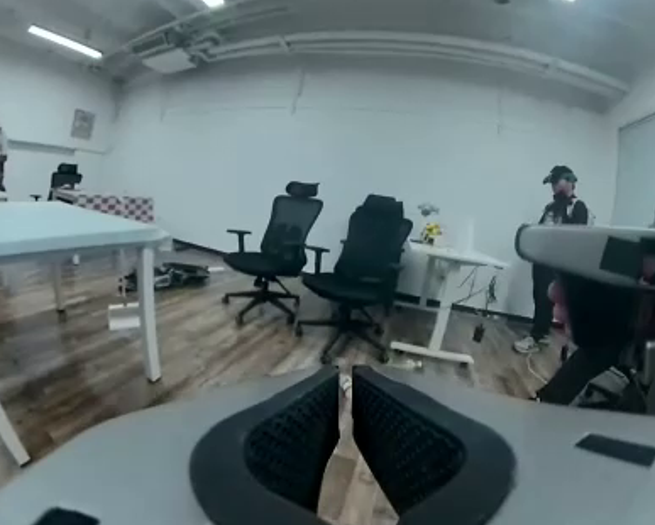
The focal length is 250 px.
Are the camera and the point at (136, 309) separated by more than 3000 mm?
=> No
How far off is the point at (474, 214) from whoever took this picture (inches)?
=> 99.4 in
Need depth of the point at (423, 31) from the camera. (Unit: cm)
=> 231.6 cm
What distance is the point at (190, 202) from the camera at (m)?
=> 3.788 m
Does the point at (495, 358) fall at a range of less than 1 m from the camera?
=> No
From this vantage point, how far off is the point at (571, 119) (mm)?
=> 1949 mm
